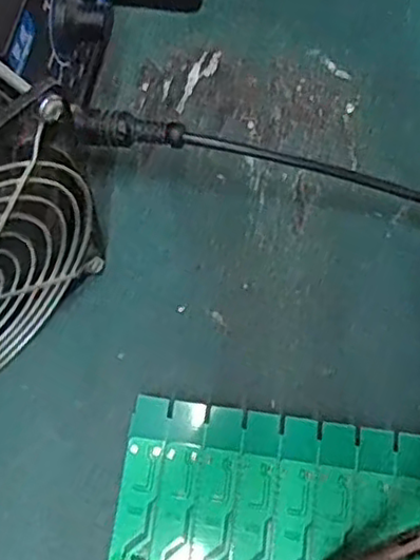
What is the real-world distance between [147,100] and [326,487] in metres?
0.198

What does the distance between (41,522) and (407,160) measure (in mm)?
224

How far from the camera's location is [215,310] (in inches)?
11.59

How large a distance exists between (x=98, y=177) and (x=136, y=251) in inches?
1.63

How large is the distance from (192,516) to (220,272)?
3.97 inches

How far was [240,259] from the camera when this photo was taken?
0.305 meters

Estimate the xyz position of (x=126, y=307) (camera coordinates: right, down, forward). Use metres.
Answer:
(-0.036, 0.011, 0.292)

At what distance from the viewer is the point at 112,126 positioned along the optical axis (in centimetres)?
28.4

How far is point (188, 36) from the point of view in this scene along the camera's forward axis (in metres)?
0.357

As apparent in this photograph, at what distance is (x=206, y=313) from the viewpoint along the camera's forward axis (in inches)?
11.58

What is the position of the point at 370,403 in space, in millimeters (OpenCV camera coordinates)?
(64, 49, 280)

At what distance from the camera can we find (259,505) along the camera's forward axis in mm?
254

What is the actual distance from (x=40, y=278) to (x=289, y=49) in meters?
0.187

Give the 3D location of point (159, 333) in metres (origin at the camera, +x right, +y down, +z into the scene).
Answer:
(-0.021, 0.022, 0.289)

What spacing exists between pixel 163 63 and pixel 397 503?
0.231 metres

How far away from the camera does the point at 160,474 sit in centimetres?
25.6

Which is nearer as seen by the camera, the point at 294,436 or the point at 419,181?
the point at 294,436

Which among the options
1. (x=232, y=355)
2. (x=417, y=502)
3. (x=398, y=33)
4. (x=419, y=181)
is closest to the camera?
(x=417, y=502)

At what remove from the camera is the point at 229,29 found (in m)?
0.361

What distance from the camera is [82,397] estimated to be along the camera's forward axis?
27.7cm

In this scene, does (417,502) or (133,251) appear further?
(133,251)

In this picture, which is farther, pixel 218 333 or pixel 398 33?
pixel 398 33

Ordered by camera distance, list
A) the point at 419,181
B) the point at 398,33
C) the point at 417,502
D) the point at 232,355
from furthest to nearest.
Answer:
1. the point at 398,33
2. the point at 419,181
3. the point at 232,355
4. the point at 417,502
